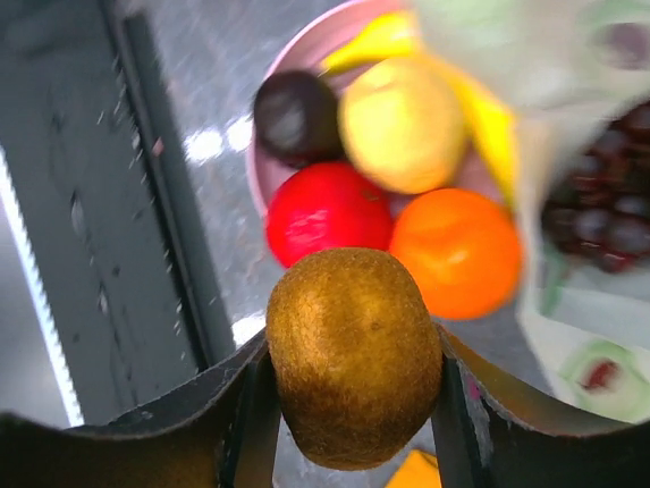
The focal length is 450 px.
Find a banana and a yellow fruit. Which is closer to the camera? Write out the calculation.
Banana: pixel (391, 34), depth ~ 27.4 cm
Yellow fruit: pixel (402, 118), depth ~ 24.1 cm
Depths: 24.1 < 27.4
Answer: yellow fruit
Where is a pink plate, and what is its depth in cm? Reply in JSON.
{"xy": [336, 27], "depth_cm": 29.0}
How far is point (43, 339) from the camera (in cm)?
37.2
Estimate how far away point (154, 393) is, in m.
0.37
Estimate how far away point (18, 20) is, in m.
0.34
